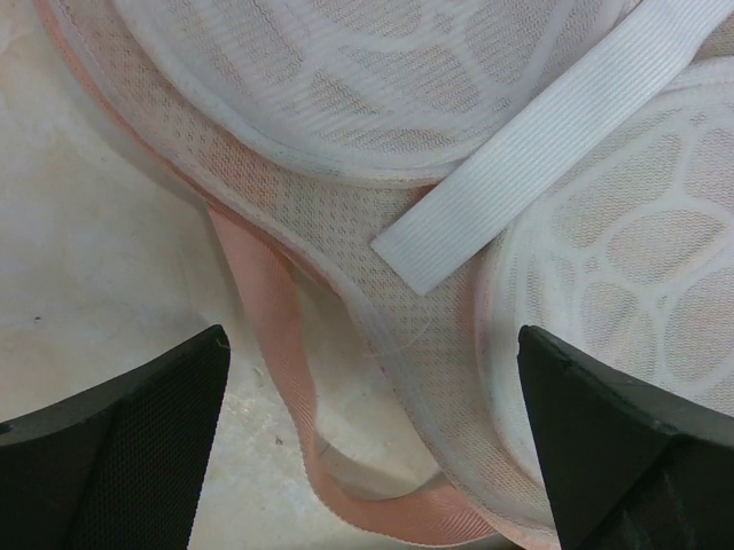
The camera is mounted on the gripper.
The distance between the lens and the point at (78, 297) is 15.6cm.
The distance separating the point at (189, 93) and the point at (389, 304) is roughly 8.0cm.
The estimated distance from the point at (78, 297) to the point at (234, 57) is 8.8cm.
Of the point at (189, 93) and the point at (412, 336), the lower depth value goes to the point at (189, 93).
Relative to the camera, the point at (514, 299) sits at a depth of 15.4cm.
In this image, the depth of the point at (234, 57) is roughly 13.3cm.
